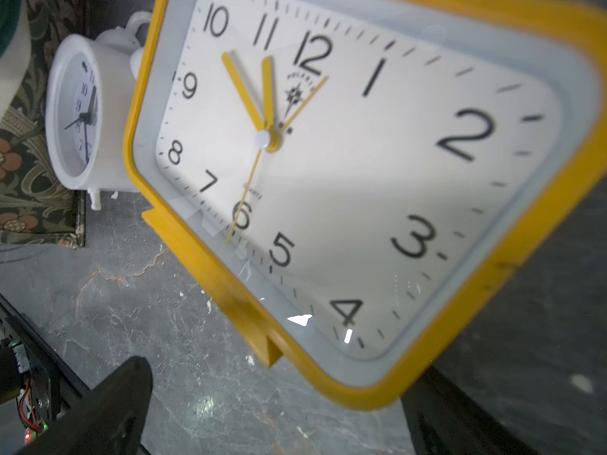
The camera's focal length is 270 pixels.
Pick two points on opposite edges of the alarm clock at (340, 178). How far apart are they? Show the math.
Actual size ≈ 15.3 cm
Edge pixels: (125, 133), (556, 225)
Size in the image = √((556 − 125)² + (225 − 133)²) = 441 px
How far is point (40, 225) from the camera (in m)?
0.23
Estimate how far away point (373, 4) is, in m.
0.07
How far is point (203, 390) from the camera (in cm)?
16.9
